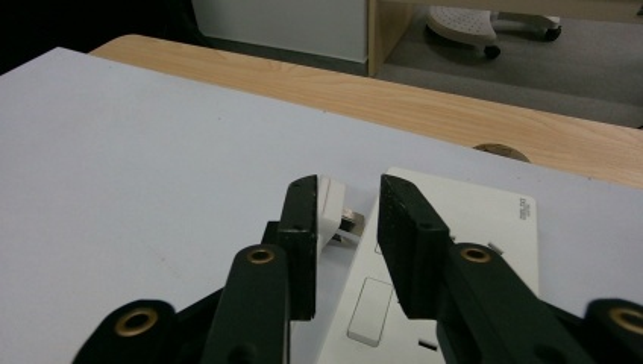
Question: Could you estimate how far the spot at pixel (617,288) is from the camera? Round it. Use a full sentence.
Answer: The depth at the spot at pixel (617,288) is 0.17 m.

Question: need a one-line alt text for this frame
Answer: A black two-finger gripper reaches toward a small white object with a metal end beside a white panel on a desk.

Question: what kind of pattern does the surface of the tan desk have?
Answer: light wood grain

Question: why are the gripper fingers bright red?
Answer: They aren't red, the gripper fingers are black.

Question: I'd like the distance from the camera to the spot at pixel (581,111). Round it. Use a full sentence.
Answer: The distance from the camera to the spot at pixel (581,111) is 1.23 m.

Question: What's the 3D distance the spot at pixel (219,241) to the spot at pixel (573,87)? Round it. Use a full sentence.
Answer: Between the spot at pixel (219,241) and the spot at pixel (573,87), the distance is 1.63 m.

Question: Estimate, in the real 3D scene, the distance from the spot at pixel (404,53) to the white plastic plug @ (331,207). Round it. Use a full sentence.
Answer: The real-world distance between the spot at pixel (404,53) and the white plastic plug @ (331,207) is approximately 1.63 m.

